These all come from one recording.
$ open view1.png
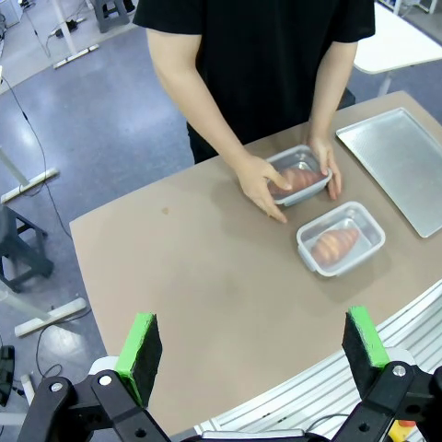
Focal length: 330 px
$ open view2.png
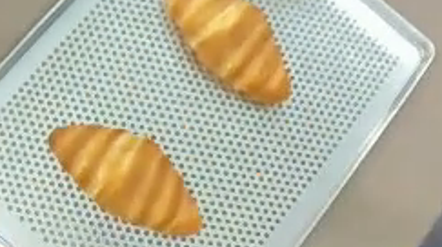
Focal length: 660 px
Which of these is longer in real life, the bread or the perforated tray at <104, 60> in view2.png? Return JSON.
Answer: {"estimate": "perforated tray"}
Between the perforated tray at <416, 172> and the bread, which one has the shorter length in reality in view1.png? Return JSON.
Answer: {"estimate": "bread"}
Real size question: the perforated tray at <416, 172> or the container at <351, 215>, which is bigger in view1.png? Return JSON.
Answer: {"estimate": "perforated tray"}
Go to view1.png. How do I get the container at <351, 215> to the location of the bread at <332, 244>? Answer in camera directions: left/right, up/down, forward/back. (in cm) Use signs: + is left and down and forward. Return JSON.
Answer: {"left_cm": 6.1, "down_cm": 6.7, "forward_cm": -5.6}
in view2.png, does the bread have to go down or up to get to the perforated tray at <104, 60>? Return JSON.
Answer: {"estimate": "up"}
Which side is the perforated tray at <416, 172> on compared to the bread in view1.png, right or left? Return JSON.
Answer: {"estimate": "right"}
